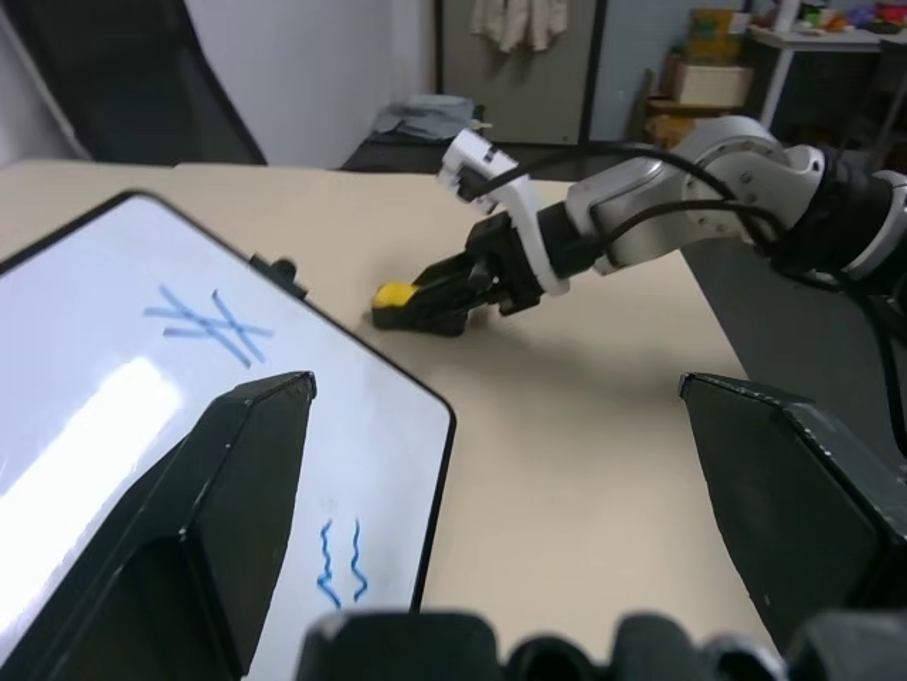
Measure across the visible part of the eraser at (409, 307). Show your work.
True size ~ 7.1 cm
Endpoints: (372, 302), (466, 315)
Size in the image = sqrt((466 - 372)**2 + (315 - 302)**2) = 95 px
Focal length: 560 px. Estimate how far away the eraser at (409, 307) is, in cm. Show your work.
Distance = focal length * true size / size in the image = 560 * 7.1 / 95 = 41.9 cm
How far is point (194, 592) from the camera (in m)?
0.061
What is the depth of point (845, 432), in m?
0.070
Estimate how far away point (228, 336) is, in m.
0.263
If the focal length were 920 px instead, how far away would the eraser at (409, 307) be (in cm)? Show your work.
Distance = focal length * true size / size in the image = 920 * 7.1 / 95 = 68.8 cm
